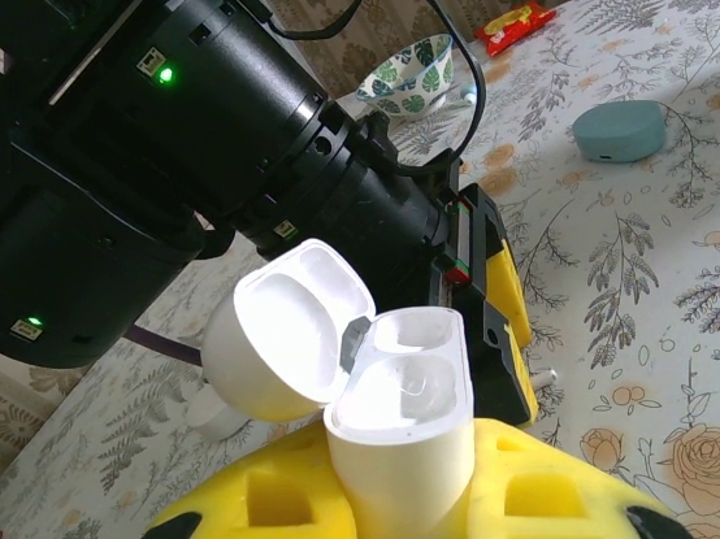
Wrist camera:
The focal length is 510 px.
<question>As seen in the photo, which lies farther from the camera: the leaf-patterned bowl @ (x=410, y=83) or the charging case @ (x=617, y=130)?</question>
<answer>leaf-patterned bowl</answer>
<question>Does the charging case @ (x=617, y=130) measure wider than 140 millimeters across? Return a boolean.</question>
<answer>false</answer>
